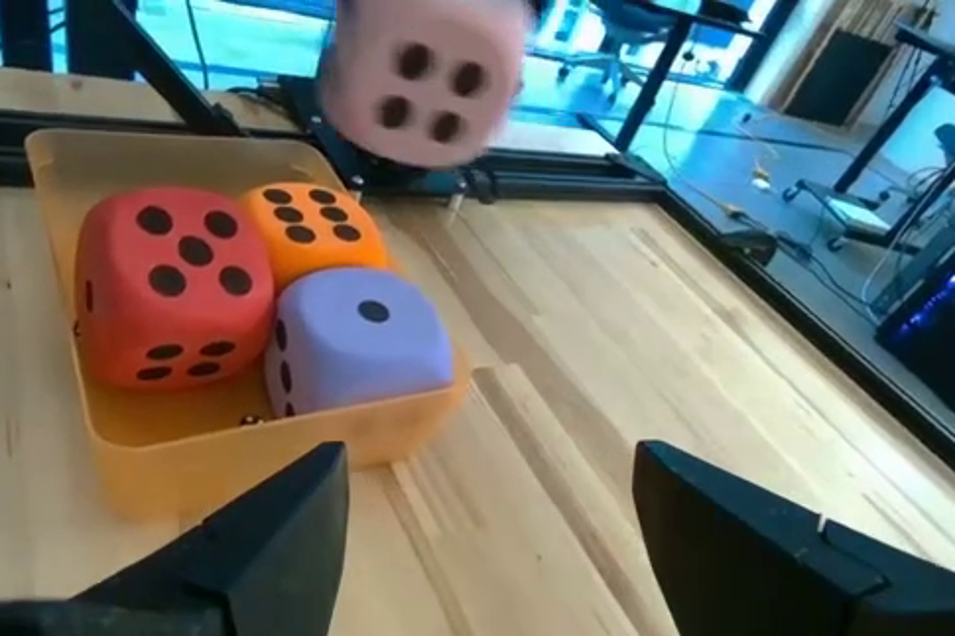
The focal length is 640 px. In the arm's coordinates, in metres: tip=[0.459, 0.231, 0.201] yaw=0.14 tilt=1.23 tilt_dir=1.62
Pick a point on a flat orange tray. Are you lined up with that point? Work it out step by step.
Flat orange tray: pixel (274, 444)
Spot straight below the gripper: below the picture
Gap right in the picture ~ -0.052 m
Gap up in the picture ~ 0.119 m
Picture right, in the arm's axes = (cos(yaw), sin(yaw)) = (cos(0.14), sin(0.14)) = (0.990, 0.140)
Picture up, in the arm's axes = (-sin(yaw), cos(yaw)) = (-0.140, 0.990)
Move = gap right * picture right + gap up * picture up = -0.052 * (0.990, 0.140) + 0.119 * (-0.140, 0.990) = (-0.068, 0.111) m
New position = tip + move = (0.459, 0.231) + (-0.068, 0.111) = (0.391, 0.342) m
Length of the move = sqrt((-0.068)**2 + 0.111**2) = 0.130 m
Lined up (within 0.02 m)? 0.130 >= 0.02, so no
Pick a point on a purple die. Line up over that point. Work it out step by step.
Purple die: pixel (359, 339)
Spot straight below the gripper: below the picture
Gap right in the picture ~ -0.023 m
Gap up in the picture ~ 0.167 m
Picture right, in the arm's axes = (cos(yaw), sin(yaw)) = (cos(0.14), sin(0.14)) = (0.990, 0.140)
Picture up, in the arm's axes = (-sin(yaw), cos(yaw)) = (-0.140, 0.990)
Move = gap right * picture right + gap up * picture up = -0.023 * (0.990, 0.140) + 0.167 * (-0.140, 0.990) = (-0.046, 0.162) m
New position = tip + move = (0.459, 0.231) + (-0.046, 0.162) = (0.413, 0.393) m
Length of the move = sqrt((-0.046)**2 + 0.162**2) = 0.168 m
Already lined up (within 0.02 m)? 0.168 >= 0.02, so no
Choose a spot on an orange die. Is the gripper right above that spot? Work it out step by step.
Orange die: pixel (316, 225)
Spot straight below the gripper: below the picture
Gap right in the picture ~ -0.058 m
Gap up in the picture ~ 0.249 m
Picture right, in the arm's axes = (cos(yaw), sin(yaw)) = (cos(0.14), sin(0.14)) = (0.990, 0.140)
Picture up, in the arm's axes = (-sin(yaw), cos(yaw)) = (-0.140, 0.990)
Move = gap right * picture right + gap up * picture up = -0.058 * (0.990, 0.140) + 0.249 * (-0.140, 0.990) = (-0.092, 0.238) m
New position = tip + move = (0.459, 0.231) + (-0.092, 0.238) = (0.367, 0.469) m
Length of the move = sqrt((-0.092)**2 + 0.238**2) = 0.255 m
Lined up (within 0.02 m)? 0.255 >= 0.02, so no
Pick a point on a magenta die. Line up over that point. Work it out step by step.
Magenta die: pixel (166, 286)
Spot straight below the gripper: below the picture
Gap right in the picture ~ -0.115 m
Gap up in the picture ~ 0.171 m
Picture right, in the arm's axes = (cos(yaw), sin(yaw)) = (cos(0.14), sin(0.14)) = (0.990, 0.140)
Picture up, in the arm's axes = (-sin(yaw), cos(yaw)) = (-0.140, 0.990)
Move = gap right * picture right + gap up * picture up = -0.115 * (0.990, 0.140) + 0.171 * (-0.140, 0.990) = (-0.138, 0.153) m
New position = tip + move = (0.459, 0.231) + (-0.138, 0.153) = (0.321, 0.384) m
Length of the move = sqrt((-0.138)**2 + 0.153**2) = 0.206 m
Already lined up (within 0.02 m)? 0.206 >= 0.02, so no
